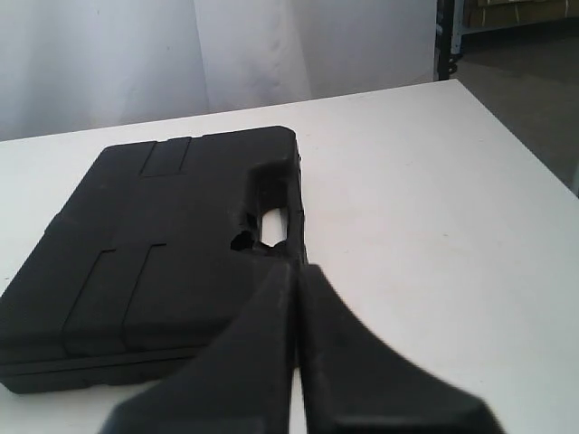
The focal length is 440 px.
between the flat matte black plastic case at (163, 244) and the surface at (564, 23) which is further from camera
The surface at (564, 23)

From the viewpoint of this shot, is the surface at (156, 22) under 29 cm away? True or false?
False

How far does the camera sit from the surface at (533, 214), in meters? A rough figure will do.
0.40 m

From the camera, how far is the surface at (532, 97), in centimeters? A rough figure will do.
215 cm

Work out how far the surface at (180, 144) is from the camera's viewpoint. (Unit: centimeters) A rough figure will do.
48 cm

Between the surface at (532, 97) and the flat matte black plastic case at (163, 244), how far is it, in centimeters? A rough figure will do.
227 cm

